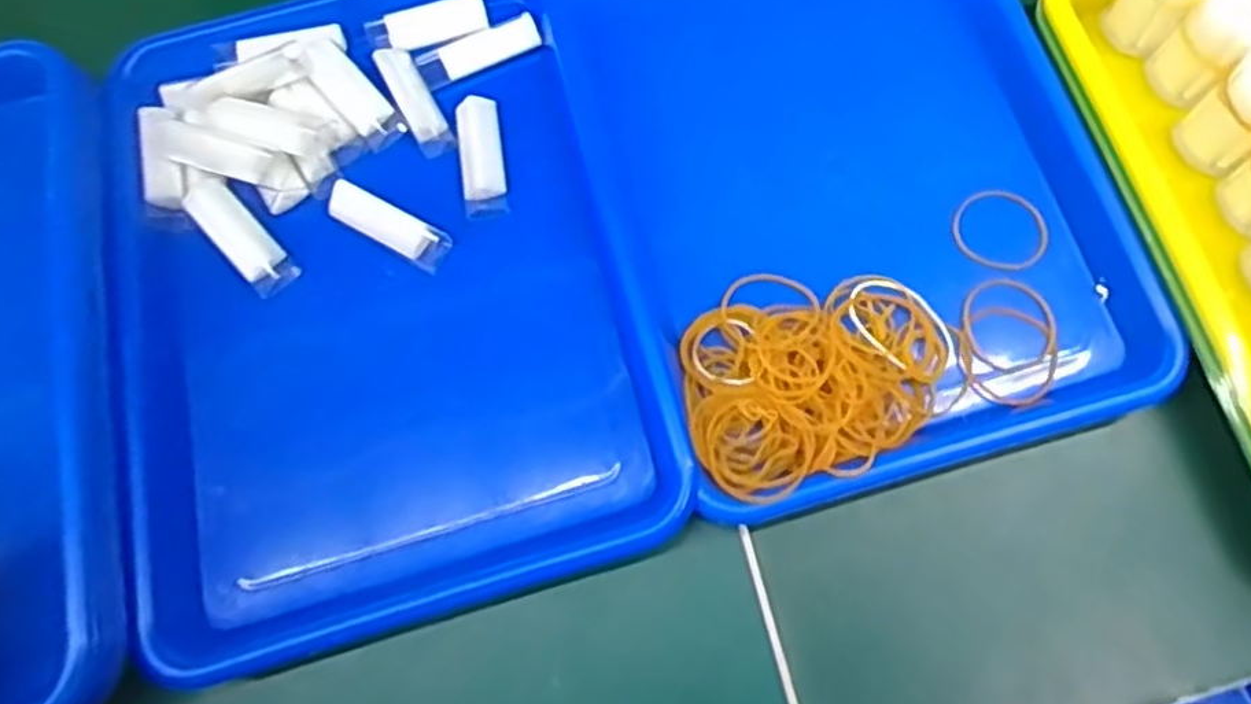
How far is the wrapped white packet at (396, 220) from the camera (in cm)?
45.5
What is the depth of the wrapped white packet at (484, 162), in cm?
46.9
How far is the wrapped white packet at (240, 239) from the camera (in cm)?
44.9
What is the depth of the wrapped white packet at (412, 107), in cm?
47.9
